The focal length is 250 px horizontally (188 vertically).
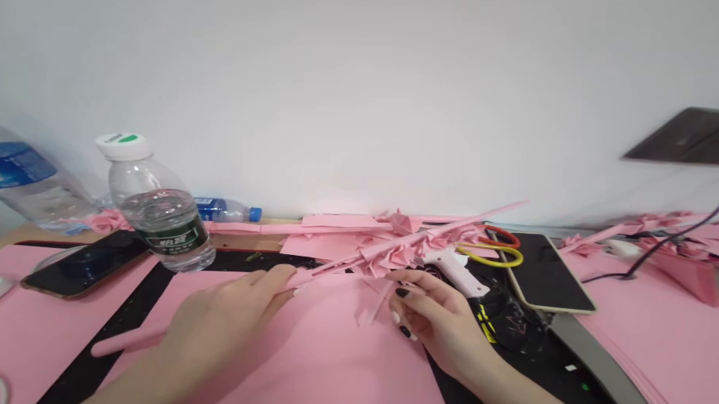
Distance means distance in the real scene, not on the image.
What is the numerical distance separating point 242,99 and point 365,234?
1.488 m

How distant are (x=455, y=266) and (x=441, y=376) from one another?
162 mm

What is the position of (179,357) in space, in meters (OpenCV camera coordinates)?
(-0.128, 0.148, 0.157)

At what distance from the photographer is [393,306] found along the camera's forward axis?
0.249 m

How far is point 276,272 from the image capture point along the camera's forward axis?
21.3 cm

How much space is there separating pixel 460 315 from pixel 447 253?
0.482 feet

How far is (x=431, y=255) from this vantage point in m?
0.363

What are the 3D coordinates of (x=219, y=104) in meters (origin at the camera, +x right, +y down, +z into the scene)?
(-0.857, -0.790, 1.447)

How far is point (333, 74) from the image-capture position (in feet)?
4.157

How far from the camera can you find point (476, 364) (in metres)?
0.209

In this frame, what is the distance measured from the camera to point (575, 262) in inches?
16.44

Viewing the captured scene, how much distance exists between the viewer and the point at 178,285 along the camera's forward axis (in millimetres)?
279

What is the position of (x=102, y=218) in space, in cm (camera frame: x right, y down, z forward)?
(-32.6, 2.7, 27.6)

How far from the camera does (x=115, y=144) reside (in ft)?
0.555

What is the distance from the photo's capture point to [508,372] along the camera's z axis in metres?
0.214

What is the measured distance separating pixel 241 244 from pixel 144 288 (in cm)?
13.3
